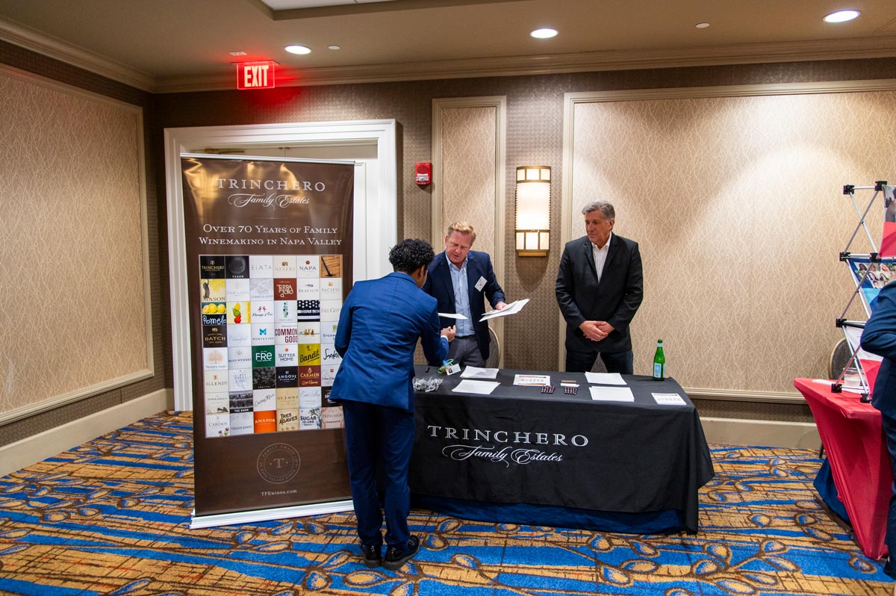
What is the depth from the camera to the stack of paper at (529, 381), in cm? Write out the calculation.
Opposite edges: (513, 379), (550, 381)
Real size parallel to the image plane ≈ 20.2 cm
Apparent size = √((550 − 513)² + (381 − 379)²) = 37 px
Focal length ≈ 570 px
Distance = focal length × real size ÷ apparent size = 570 × 20.2 ÷ 37 = 311.2 cm
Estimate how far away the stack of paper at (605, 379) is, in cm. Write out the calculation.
Opposite edges: (586, 378), (623, 379)
Real size parallel to the image plane ≈ 20.9 cm
Apparent size = √((623 − 586)² + (379 − 378)²) = 37 px
Distance = focal length × real size ÷ apparent size = 570 × 20.9 ÷ 37 = 322.0 cm
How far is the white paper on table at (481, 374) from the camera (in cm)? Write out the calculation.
Opposite edges: (462, 372), (497, 374)
Real size parallel to the image plane ≈ 20.2 cm
Apparent size = √((497 − 462)² + (374 − 372)²) = 35 px
Distance = focal length × real size ÷ apparent size = 570 × 20.2 ÷ 35 = 329.0 cm
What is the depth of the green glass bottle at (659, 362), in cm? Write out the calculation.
Opposite edges: (660, 339), (658, 380)
Real size parallel to the image plane ≈ 22.5 cm
Apparent size = √((660 − 658)² + (380 − 339)²) = 41 px
Distance = focal length × real size ÷ apparent size = 570 × 22.5 ÷ 41 = 312.8 cm
